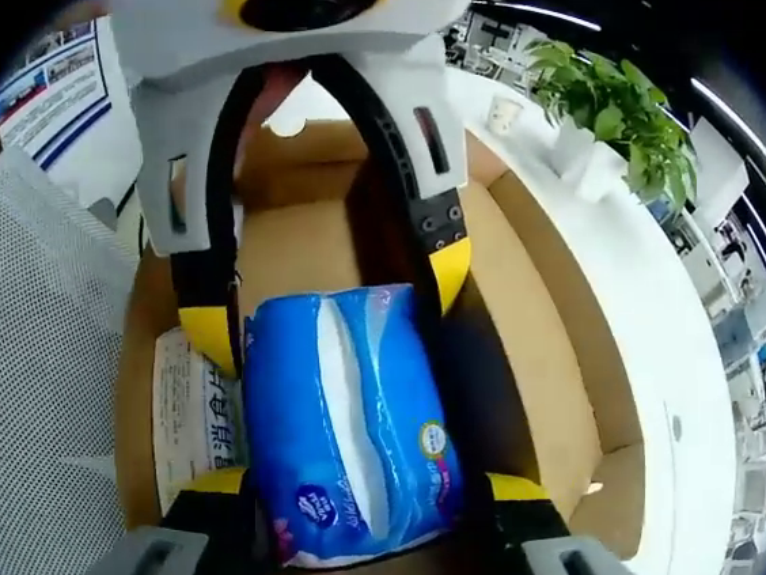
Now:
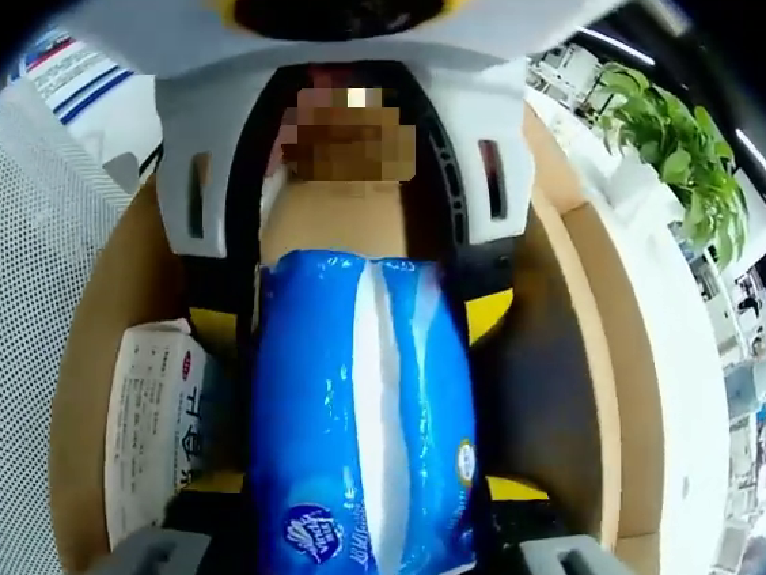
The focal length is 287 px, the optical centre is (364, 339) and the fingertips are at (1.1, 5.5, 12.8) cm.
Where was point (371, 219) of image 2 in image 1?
[324, 231]
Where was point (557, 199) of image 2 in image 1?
[483, 174]
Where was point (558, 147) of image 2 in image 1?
[491, 132]
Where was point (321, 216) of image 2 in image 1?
[284, 236]
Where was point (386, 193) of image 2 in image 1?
[333, 206]
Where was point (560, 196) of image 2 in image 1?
[482, 172]
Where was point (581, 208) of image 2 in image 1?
[504, 176]
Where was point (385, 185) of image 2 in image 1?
[333, 200]
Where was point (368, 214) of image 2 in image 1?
[322, 226]
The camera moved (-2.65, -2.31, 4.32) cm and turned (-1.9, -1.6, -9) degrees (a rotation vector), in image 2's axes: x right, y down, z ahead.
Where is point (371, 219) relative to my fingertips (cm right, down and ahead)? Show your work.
Same point in image 1: (324, 231)
Lens distortion: too large to triangulate
Estimated depth: about 18.7 cm
Right of the camera: about 0.5 cm
Down from the camera: about -8.3 cm
From the fingertips = (right, down, depth) - fingertips = (0.5, -8.3, 18.7) - (1.1, 5.5, 12.8) = (-0.6, -13.8, 5.9) cm
Between the fingers? no
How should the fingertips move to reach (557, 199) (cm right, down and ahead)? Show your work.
Same point in image 1: (483, 174)
Lens distortion: too large to triangulate
Estimated depth: about 19.1 cm
Right of the camera: about 17.3 cm
Down from the camera: about -12.5 cm
From the fingertips = (right, down, depth) - fingertips = (17.3, -12.5, 19.1) - (1.1, 5.5, 12.8) = (16.2, -18.0, 6.3) cm
Between the fingers? no
